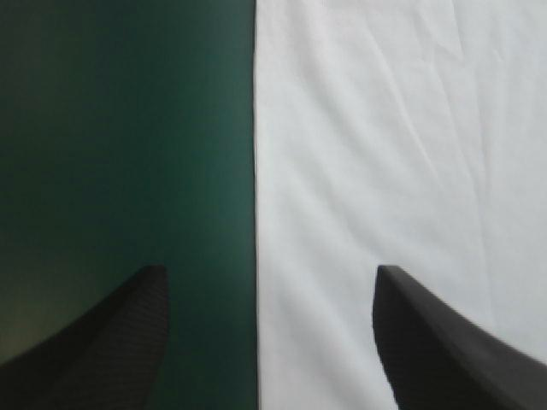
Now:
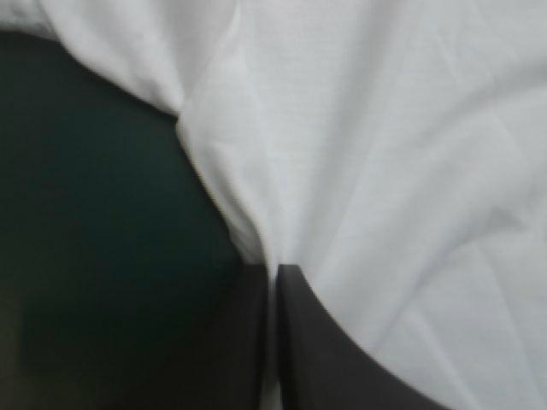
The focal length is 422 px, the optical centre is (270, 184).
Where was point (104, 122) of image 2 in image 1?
out of view
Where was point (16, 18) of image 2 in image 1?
out of view
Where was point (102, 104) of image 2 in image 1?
out of view
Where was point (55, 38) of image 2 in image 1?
out of view
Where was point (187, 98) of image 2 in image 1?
out of view
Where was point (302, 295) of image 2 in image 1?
on the gripper
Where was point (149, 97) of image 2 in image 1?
out of view
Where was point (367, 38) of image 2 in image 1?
out of view
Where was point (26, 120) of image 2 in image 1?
out of view
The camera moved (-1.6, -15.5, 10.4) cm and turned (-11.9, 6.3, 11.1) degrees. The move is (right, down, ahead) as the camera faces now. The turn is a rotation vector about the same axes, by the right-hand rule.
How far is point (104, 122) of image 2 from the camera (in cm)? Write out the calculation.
Same point in image 1: out of view, so can't triangulate
Depth by eye ≈ 12.1 cm
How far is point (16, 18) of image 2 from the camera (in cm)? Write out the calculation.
Same point in image 1: out of view, so can't triangulate
Depth by eye ≈ 11.7 cm
